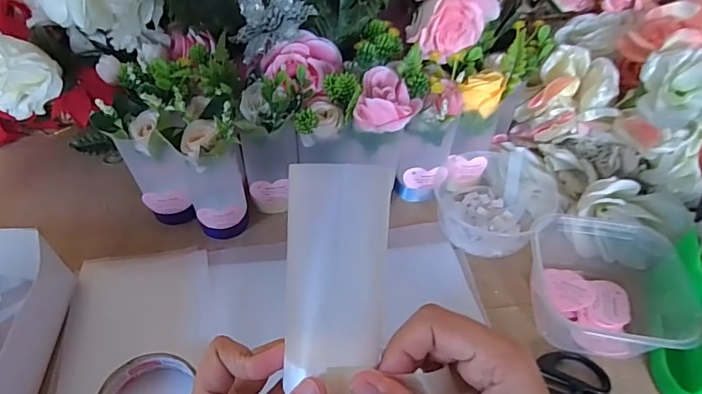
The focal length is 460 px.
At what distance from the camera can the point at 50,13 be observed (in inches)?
16.71

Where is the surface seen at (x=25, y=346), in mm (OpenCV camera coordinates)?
(-245, 113, 329)

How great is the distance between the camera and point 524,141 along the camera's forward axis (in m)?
0.54

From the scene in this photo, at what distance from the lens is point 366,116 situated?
42.0cm

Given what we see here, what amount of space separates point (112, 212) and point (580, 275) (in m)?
0.48

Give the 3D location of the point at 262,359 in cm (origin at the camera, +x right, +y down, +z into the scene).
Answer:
(-4.7, 8.5, 23.8)

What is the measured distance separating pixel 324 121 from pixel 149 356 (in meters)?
0.26

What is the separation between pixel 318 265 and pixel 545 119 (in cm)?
38.0

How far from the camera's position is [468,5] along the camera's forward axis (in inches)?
16.57

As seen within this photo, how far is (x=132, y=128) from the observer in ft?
1.33

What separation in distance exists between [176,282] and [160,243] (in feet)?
0.20

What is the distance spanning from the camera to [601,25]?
1.678 feet

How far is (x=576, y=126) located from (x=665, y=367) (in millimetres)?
238

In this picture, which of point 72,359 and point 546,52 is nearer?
point 72,359

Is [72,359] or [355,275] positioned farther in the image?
[72,359]

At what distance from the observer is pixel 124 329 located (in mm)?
392

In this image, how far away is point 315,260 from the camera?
0.22 meters

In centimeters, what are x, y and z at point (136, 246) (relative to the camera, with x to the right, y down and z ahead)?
(-22.2, 5.2, 46.3)

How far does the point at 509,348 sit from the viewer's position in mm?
206

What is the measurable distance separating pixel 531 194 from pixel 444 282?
5.77 inches

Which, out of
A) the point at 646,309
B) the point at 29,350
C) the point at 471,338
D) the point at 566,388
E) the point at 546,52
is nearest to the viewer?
the point at 471,338

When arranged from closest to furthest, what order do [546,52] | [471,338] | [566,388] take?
[471,338] → [566,388] → [546,52]

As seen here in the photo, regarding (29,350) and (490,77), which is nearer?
(29,350)
